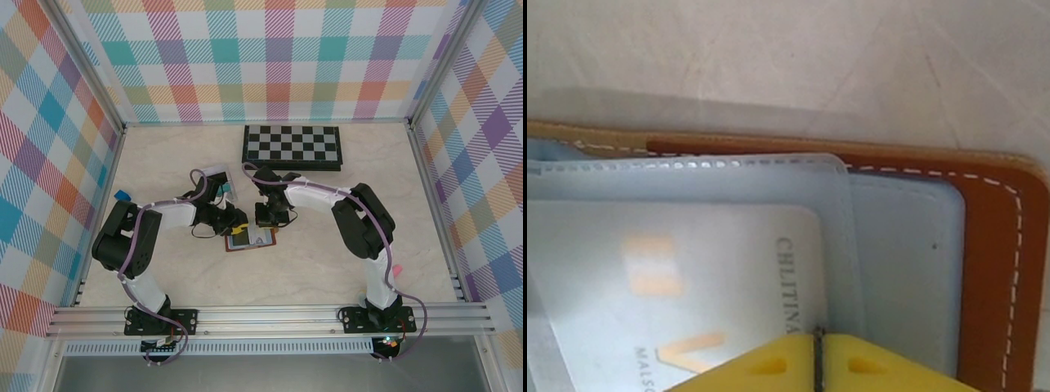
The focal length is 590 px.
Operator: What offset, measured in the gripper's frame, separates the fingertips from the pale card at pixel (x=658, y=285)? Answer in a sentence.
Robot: Relative to the jaws and in their own frame, the pale card at pixel (x=658, y=285) is 0.025 m to the left, 0.011 m up and 0.006 m forward.
